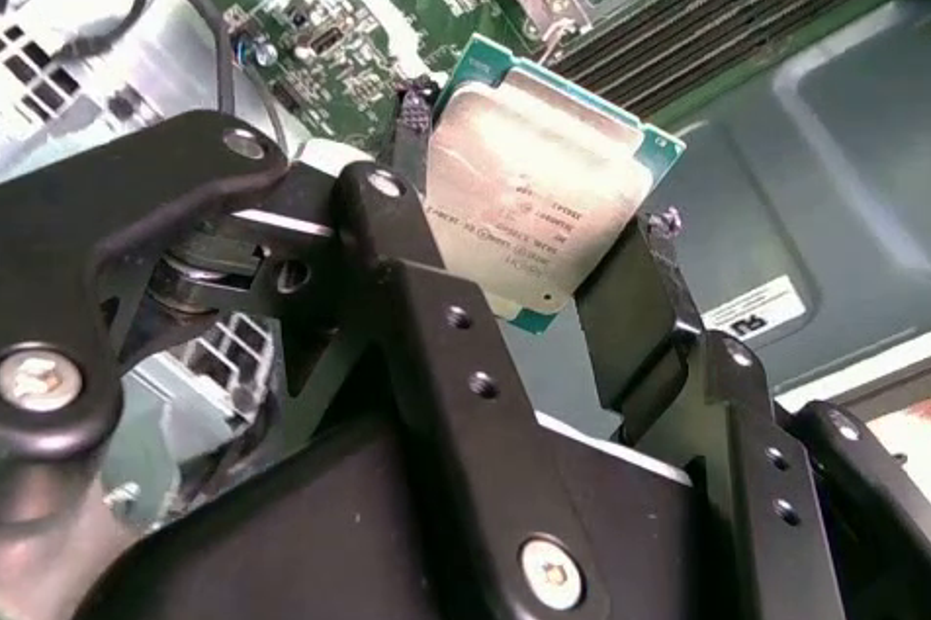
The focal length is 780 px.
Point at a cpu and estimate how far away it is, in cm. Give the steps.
Location: (538, 182)
Opposite edges: (429, 142), (614, 240)
Size in pixels = sqrt((614 - 429)^2 + (240 - 142)^2) = 209 px
Real size: about 4.2 cm
Distance from the camera = focal length * real size / size in pixels = 780 * 4.2 / 209 = 15.7 cm
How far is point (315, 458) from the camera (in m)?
0.072
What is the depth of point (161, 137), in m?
0.099
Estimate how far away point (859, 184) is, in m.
0.226
